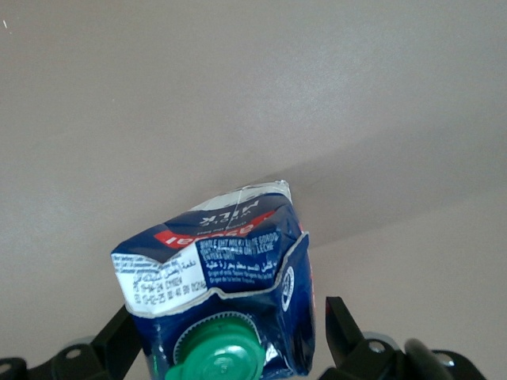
the green cap separation from fingertips: 5.6 cm
